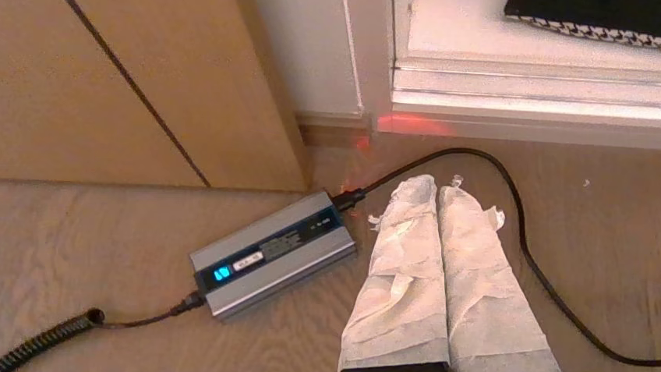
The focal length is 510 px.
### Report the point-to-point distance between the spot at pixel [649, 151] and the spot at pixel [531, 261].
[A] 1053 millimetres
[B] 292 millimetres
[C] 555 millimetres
B

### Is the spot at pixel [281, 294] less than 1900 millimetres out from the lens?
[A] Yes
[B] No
A

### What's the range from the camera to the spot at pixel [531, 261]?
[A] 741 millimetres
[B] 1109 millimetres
A

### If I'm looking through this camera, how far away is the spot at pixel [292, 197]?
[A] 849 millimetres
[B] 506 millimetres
A

